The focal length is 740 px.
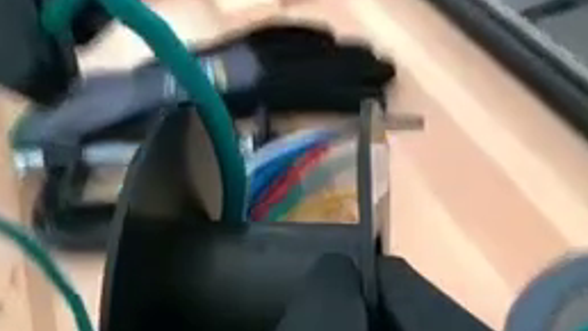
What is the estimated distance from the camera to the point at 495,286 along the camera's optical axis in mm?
349

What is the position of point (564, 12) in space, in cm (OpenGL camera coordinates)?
(72.3, 40.9, -198.1)

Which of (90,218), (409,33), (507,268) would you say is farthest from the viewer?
(409,33)

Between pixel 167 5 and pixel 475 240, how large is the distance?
1.170 ft

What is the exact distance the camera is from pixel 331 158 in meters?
0.422

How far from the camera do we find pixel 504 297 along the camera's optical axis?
1.128 ft

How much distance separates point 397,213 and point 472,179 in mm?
49

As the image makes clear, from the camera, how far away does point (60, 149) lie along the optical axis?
17.49 inches

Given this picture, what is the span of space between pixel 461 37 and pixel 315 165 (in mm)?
177

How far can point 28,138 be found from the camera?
0.458 m

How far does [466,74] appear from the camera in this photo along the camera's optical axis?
0.487 meters

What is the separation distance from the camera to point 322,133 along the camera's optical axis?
427 mm

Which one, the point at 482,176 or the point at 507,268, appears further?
the point at 482,176

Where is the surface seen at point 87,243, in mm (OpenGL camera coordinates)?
(-112, -42, -397)

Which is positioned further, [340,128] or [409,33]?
[409,33]

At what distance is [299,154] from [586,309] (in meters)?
0.202

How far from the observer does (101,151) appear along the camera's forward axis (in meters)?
0.445

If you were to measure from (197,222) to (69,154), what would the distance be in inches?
13.14

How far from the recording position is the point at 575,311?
9.56 inches

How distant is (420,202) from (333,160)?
5.5 cm

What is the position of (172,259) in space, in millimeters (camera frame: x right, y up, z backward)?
(-20, -16, -123)

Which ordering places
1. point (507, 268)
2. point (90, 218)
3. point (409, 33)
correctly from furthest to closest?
point (409, 33), point (90, 218), point (507, 268)
